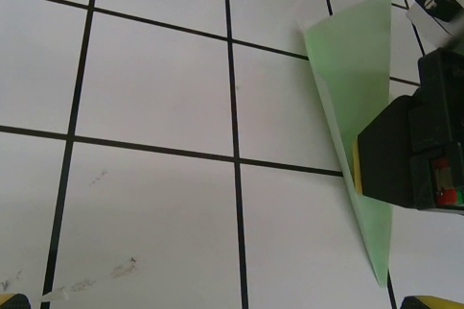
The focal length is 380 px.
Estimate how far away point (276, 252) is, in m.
0.222
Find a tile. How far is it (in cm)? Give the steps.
Pixel: (150, 240)
Opposite edges: (60, 236), (236, 236)
Apparent span = 236 − 60 = 176 px
True span ≈ 9.4 cm
Distance from the camera = focal length × true span ÷ apparent span = 380 × 9.4 ÷ 176 = 20.3 cm
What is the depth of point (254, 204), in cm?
23.0
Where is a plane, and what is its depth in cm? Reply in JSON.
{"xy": [351, 67], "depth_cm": 29.9}
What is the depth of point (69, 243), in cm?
18.7
